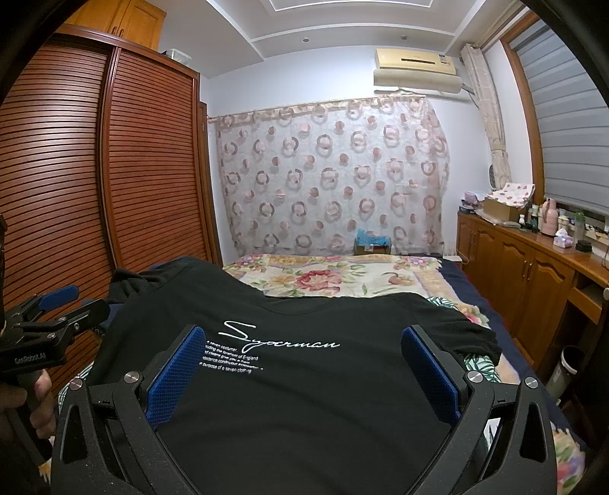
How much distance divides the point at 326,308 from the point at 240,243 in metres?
2.127

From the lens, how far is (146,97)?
0.773 m

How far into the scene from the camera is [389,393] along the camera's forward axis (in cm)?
24.3

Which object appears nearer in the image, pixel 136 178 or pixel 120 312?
pixel 120 312

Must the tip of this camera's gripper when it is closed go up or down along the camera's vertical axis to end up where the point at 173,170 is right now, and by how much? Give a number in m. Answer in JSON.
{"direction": "up", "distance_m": 0.536}

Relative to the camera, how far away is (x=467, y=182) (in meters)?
1.762

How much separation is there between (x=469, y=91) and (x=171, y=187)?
266.1cm

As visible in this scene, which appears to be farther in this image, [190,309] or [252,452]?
[190,309]

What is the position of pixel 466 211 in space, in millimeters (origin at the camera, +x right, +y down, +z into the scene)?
(1484, -448, 1755)

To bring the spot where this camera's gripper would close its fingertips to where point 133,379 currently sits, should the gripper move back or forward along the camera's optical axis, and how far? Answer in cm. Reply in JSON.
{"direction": "back", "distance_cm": 6.8}

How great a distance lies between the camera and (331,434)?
0.198 meters

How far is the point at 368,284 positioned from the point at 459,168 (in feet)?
5.267

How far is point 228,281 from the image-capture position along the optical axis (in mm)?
520

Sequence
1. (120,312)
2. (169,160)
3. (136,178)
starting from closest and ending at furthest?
(120,312), (136,178), (169,160)

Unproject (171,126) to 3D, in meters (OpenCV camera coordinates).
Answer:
(-0.741, -0.746, 1.010)

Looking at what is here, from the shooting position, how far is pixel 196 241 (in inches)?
52.59

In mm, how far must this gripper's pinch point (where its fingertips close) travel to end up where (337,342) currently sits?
251

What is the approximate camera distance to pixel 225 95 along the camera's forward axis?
1.948 m

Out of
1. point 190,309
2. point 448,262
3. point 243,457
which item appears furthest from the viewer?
point 448,262

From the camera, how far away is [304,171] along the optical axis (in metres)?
2.085

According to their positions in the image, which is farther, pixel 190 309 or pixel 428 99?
pixel 428 99

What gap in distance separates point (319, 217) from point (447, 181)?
1288 mm

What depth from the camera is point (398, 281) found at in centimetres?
116.0

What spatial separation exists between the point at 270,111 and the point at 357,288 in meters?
1.857

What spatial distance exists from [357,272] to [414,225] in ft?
3.421

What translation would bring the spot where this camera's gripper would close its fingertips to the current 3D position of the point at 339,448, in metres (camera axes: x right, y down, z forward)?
(0.035, 0.153, 0.050)

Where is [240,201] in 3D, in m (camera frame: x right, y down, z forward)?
(-0.638, -0.592, 2.286)
